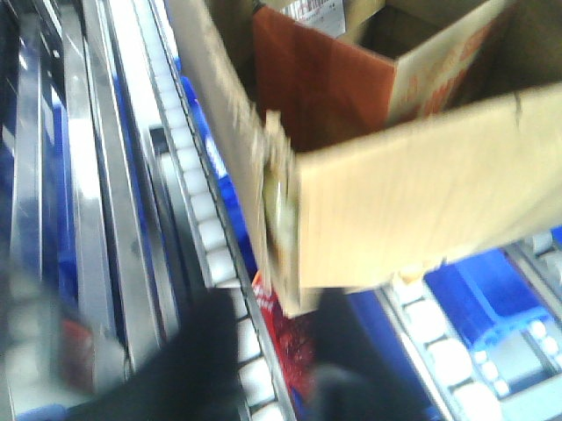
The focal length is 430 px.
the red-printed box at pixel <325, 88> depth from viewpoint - 34.4 centimetres.
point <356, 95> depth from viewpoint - 31.6 centimetres.
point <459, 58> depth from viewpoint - 33.9 centimetres.
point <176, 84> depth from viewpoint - 60.6 centimetres.
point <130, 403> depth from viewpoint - 6.8 centimetres.
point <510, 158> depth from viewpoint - 22.3 centimetres.
